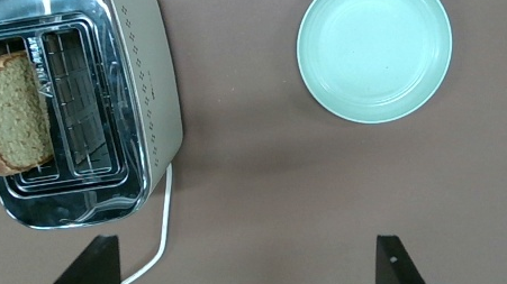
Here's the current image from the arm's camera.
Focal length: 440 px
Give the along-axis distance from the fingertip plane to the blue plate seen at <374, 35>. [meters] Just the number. 0.415
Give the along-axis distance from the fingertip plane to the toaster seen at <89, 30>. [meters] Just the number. 0.236
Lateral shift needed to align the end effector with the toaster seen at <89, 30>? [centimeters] left by 16.0
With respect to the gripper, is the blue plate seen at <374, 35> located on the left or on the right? right
